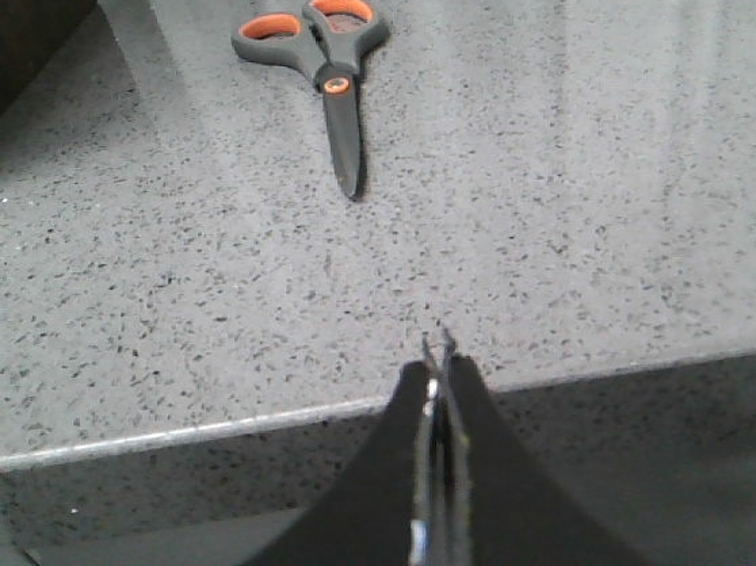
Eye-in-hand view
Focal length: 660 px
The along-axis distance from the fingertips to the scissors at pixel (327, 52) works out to two hundred thirty-six millimetres.
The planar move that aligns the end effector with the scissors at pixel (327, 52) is fifty-two millimetres to the left and thirty-seven millimetres up.
